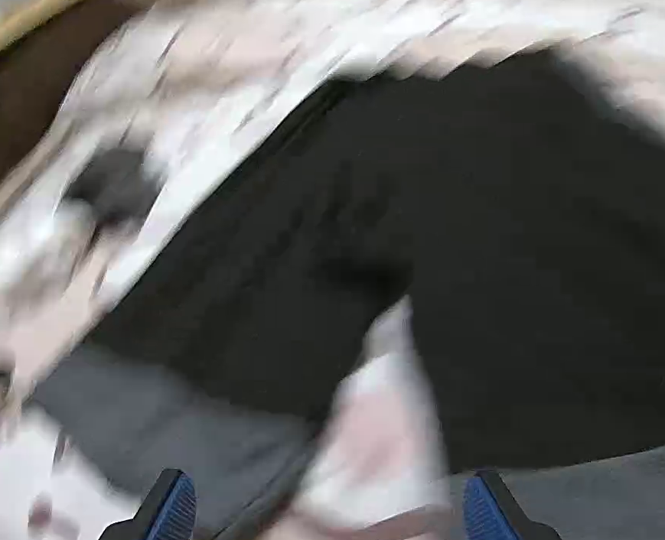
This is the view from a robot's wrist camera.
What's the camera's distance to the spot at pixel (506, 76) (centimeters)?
39.9 centimeters.
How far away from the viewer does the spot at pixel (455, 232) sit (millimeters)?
280 millimeters.
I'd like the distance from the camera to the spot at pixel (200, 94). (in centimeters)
71.2 centimeters.
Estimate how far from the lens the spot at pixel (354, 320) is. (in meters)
0.260 meters.
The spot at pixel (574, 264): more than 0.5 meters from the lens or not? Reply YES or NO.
NO.
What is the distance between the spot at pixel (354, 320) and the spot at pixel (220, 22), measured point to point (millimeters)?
767 millimeters.
